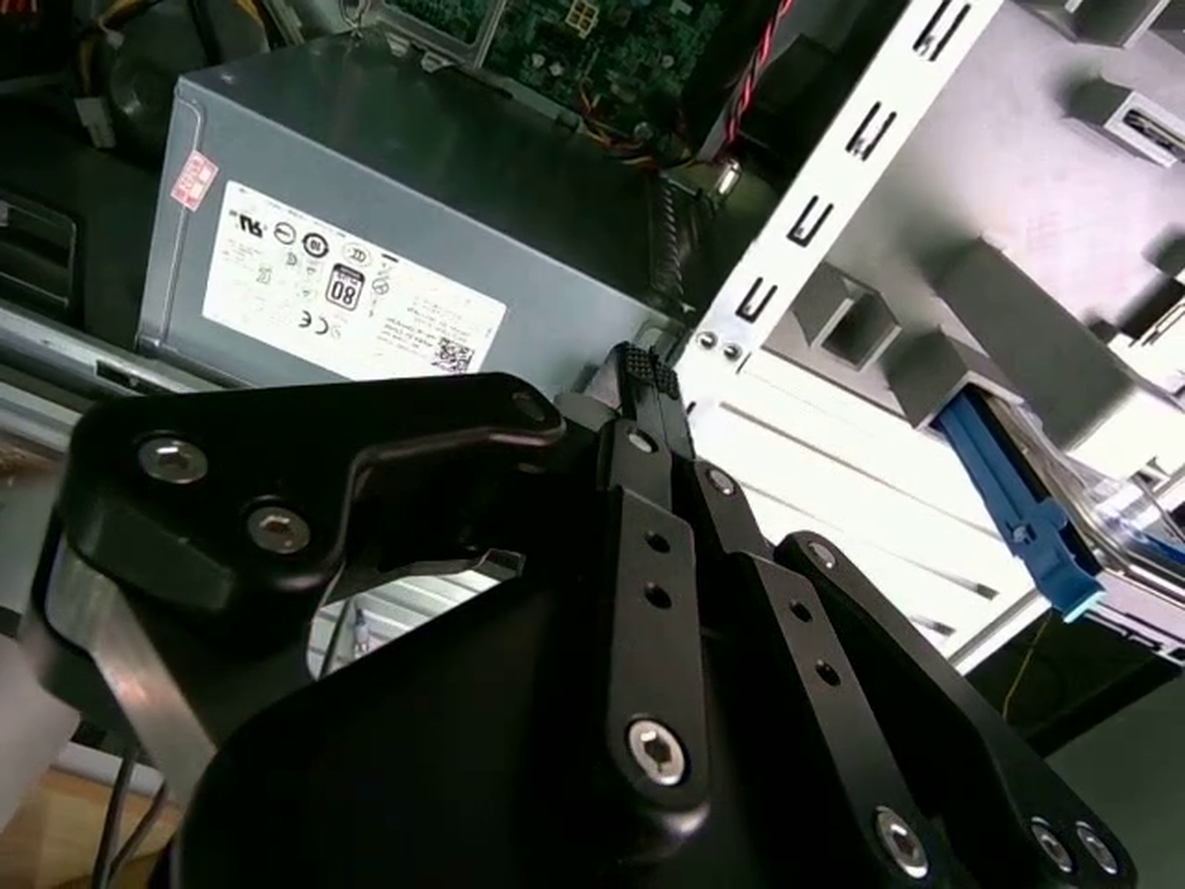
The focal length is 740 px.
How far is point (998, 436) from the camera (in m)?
0.310
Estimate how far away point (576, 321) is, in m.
0.201
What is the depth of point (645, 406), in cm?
14.3
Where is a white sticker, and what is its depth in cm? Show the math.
Location: (299, 286)
Opposite edges: (215, 247), (481, 365)
Span in the image = √((481 − 215)² + (365 − 247)²) = 291 px
True span ≈ 7.7 cm
Depth = focal length × true span / span in the image = 740 × 7.7 / 291 = 19.6 cm
